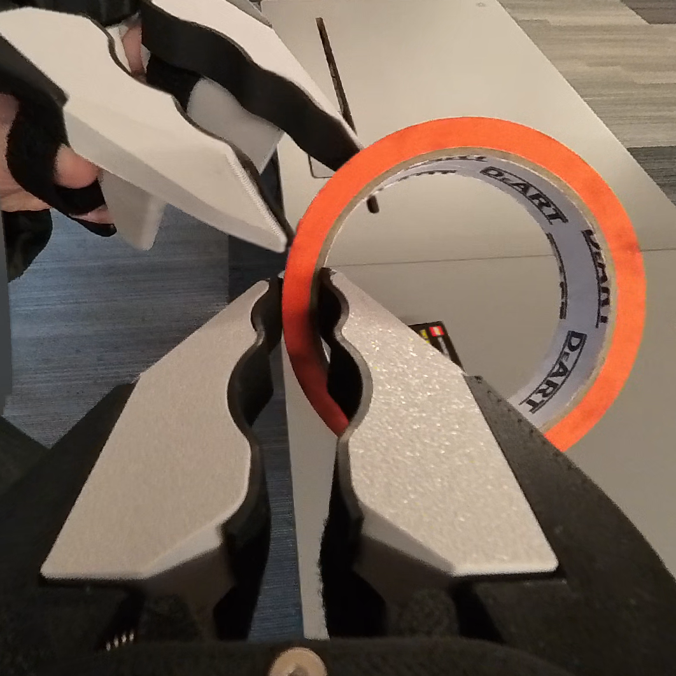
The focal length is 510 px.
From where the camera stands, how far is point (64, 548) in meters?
0.065

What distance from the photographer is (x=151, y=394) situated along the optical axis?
90mm

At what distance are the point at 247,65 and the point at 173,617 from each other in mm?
147

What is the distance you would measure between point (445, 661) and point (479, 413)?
0.142ft

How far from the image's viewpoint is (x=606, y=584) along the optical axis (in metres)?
0.066

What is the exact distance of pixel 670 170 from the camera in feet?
7.929

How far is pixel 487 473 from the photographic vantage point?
0.079 metres

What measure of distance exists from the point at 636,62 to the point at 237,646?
12.660 ft

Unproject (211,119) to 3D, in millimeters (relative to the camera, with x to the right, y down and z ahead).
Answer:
(-46, -79, 179)

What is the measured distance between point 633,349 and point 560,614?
0.100m

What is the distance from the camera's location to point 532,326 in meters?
0.765

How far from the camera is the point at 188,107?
0.589ft

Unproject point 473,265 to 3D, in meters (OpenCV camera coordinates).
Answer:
(0.213, -0.119, 0.834)

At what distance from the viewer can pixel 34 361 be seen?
1.530m

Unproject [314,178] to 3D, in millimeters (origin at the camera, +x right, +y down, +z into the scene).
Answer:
(-52, -322, 1016)

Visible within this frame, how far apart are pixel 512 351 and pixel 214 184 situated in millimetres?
671

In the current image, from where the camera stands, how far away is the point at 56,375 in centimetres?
151.0
